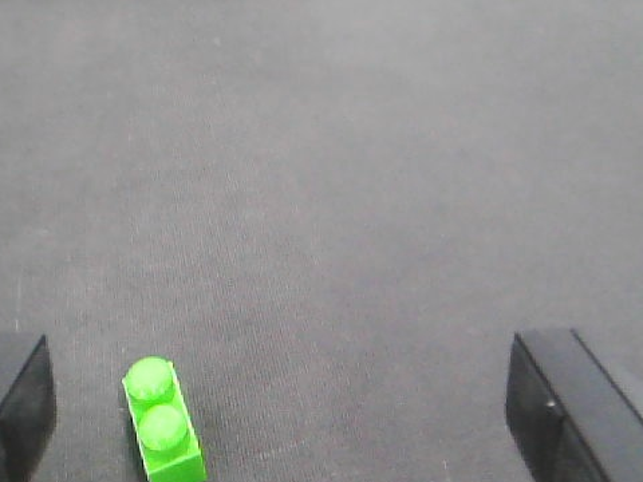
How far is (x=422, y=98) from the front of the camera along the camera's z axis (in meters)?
0.660

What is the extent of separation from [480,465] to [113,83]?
0.483 metres

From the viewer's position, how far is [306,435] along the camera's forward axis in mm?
427

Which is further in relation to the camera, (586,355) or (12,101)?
(12,101)

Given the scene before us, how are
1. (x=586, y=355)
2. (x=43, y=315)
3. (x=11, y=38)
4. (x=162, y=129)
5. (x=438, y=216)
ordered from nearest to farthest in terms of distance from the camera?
(x=586, y=355) → (x=43, y=315) → (x=438, y=216) → (x=162, y=129) → (x=11, y=38)

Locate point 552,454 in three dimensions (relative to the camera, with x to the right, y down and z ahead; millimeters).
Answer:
(32, 29, 99)

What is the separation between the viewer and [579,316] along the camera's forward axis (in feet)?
1.628

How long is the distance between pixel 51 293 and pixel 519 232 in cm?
36.5

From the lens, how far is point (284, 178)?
576 mm

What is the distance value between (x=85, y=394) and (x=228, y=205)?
0.190 meters

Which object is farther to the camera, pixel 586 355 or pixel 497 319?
pixel 497 319

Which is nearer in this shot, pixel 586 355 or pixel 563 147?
pixel 586 355

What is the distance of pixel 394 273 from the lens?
51.3 centimetres

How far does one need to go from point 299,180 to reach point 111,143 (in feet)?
0.585

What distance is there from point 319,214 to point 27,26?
0.433m

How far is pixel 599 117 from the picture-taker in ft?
2.135

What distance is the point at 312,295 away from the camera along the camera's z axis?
497mm

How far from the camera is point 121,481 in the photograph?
1.317 ft

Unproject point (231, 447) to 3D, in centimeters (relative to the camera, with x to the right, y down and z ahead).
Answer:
(-5.6, 12.6, 41.9)

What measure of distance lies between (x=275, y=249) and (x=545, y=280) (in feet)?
0.669

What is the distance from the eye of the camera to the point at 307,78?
674 millimetres

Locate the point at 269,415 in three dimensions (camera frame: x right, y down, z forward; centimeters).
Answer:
(-3.3, 11.1, 43.4)

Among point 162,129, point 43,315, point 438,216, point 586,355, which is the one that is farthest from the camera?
point 162,129
